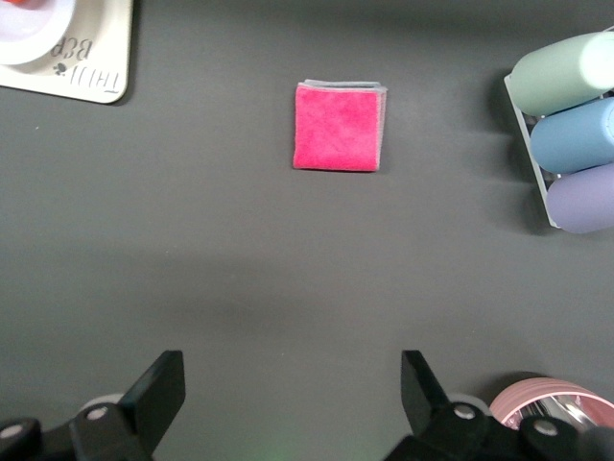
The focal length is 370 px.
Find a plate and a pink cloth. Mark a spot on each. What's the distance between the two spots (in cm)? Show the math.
Plate: pixel (33, 24), depth ~ 54.0 cm
Pink cloth: pixel (340, 119), depth ~ 51.1 cm
Difference in the image plane ~ 47.1 cm
Depth difference = 54.0 - 51.1 = 2.9 cm
Distance = sqrt(difference in the image plane**2 + depth difference**2) = sqrt(47.1**2 + 2.9**2) = 47.2 cm
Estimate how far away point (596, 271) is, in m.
0.532
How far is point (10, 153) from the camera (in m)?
0.582
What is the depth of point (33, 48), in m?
0.546
